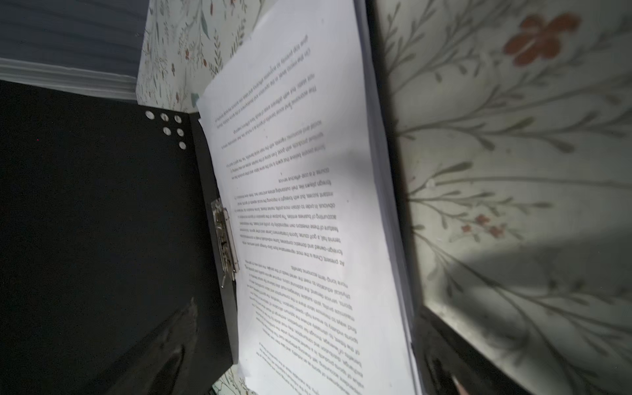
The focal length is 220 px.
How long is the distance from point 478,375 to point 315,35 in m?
0.149

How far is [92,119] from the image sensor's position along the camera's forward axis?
193 millimetres

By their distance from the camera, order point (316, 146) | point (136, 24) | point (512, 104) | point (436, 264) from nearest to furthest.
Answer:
point (512, 104)
point (436, 264)
point (316, 146)
point (136, 24)

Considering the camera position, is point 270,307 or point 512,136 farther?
point 270,307

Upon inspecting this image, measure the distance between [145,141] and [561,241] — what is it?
292mm

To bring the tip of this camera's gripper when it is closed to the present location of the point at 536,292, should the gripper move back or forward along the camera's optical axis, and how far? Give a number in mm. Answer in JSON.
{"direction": "back", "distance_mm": 18}

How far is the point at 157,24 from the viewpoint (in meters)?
0.374

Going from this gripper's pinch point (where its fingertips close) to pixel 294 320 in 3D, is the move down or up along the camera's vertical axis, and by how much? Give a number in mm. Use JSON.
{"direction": "down", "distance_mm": 46}

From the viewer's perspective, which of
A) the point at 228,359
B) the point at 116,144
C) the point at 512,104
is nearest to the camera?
the point at 512,104

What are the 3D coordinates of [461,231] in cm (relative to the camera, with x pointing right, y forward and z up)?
(6.3, 9.0, -1.5)

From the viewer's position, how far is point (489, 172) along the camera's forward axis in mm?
81

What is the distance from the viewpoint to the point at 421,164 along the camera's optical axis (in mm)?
97

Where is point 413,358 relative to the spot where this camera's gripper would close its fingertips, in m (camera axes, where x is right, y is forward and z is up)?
(0.053, 0.012, -0.024)

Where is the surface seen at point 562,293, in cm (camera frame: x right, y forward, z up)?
(8.3, 7.2, -3.0)

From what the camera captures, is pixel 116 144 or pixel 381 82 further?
pixel 116 144

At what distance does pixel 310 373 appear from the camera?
172mm

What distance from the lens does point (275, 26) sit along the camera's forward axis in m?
0.146

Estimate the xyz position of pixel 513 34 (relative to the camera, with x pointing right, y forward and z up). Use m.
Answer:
(0.068, 0.072, 0.048)

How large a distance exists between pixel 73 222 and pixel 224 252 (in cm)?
12.8

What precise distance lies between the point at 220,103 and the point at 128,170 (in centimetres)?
10.4

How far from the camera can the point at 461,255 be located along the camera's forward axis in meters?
0.091

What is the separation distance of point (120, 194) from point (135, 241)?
4.2 centimetres

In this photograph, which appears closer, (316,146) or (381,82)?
(381,82)

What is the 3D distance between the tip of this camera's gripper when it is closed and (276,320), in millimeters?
123

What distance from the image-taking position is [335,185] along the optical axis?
128mm

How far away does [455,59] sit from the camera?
3.30 inches

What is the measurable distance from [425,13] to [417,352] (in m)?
0.130
